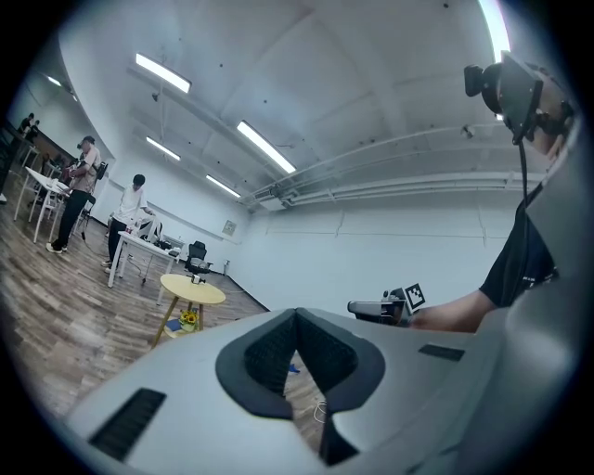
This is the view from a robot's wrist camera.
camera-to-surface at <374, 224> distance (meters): 2.5
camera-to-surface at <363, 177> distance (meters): 3.1
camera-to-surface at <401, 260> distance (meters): 2.0
